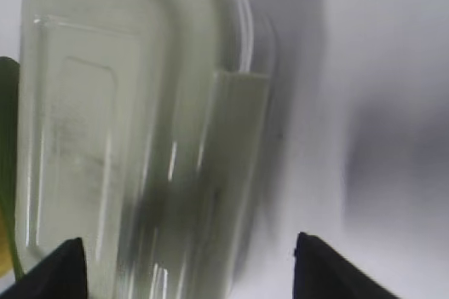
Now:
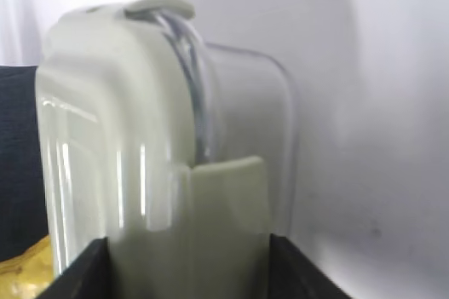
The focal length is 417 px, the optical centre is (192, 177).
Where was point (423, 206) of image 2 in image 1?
[311, 119]
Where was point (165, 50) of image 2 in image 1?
out of view
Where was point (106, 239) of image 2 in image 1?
moved
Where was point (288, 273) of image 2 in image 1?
on the gripper
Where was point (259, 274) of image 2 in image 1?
moved
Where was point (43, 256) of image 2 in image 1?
out of view
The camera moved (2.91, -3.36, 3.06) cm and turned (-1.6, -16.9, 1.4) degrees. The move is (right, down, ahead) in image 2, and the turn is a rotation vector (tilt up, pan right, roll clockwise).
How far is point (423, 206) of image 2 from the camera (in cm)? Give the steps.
Same point in image 1: (311, 119)
Lens distortion: small
Without the rotation = (311, 119) rotated by (1.6, 16.9, -1.4) degrees = (460, 93)
Shift in y = 93 - 206 = -113 px
Pixels from centre = 93 - 177 = -84 px
Depth = (focal length * move down - pixels from centre * move ahead) / shift = (417 * (-3.36) - (-84) * 3.06) / (-113) = (-1401.12 - (-257.04)) / (-113) = -1144.08 / (-113) = 10.1 cm
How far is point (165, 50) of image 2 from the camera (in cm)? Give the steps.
Same point in image 1: out of view, so can't triangulate
Depth by eye ≈ 9.8 cm
